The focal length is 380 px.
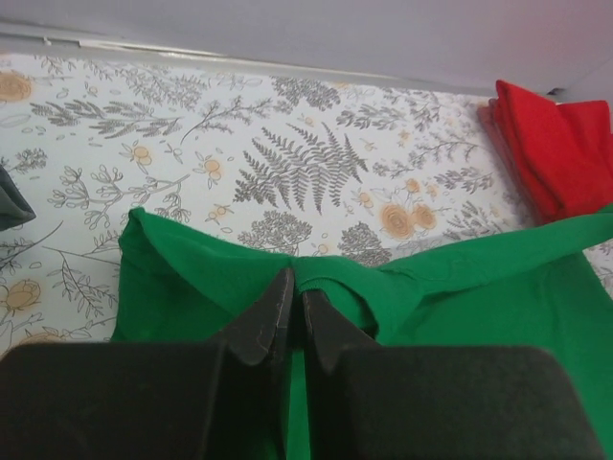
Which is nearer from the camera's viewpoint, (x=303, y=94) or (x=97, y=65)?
(x=97, y=65)

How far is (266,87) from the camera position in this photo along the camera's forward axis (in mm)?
388

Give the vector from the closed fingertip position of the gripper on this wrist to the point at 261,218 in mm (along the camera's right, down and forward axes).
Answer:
(-31, -30, 176)

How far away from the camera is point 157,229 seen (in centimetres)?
21.1

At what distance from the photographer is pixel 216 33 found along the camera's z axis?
1.250 ft

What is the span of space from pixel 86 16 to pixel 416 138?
363mm

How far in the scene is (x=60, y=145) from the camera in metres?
0.279

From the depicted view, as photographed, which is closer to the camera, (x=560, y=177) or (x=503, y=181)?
(x=560, y=177)

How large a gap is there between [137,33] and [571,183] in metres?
0.516

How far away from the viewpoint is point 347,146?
15.83 inches

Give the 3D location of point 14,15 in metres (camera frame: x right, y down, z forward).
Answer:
(-0.240, -0.184, 0.314)

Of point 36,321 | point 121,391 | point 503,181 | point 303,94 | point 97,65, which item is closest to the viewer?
point 121,391

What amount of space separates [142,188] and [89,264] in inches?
2.79

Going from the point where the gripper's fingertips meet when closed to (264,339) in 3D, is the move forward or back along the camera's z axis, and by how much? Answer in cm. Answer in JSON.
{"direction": "back", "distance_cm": 7.0}

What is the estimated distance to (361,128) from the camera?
1.387ft

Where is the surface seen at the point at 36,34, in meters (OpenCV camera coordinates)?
(-0.228, -0.173, 0.323)

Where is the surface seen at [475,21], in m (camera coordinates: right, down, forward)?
(0.222, -0.266, 0.465)

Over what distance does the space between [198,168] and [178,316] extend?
136mm

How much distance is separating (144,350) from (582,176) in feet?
1.909

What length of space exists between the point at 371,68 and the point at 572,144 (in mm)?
303

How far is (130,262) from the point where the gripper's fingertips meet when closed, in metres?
0.137

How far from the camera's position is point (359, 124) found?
0.424 metres

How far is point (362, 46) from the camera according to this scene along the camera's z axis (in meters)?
0.452

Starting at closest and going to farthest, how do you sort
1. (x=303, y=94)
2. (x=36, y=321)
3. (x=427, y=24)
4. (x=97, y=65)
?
1. (x=36, y=321)
2. (x=97, y=65)
3. (x=303, y=94)
4. (x=427, y=24)

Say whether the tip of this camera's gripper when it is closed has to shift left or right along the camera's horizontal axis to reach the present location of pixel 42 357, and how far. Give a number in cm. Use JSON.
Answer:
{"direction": "left", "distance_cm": 2.1}

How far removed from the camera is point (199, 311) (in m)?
0.238
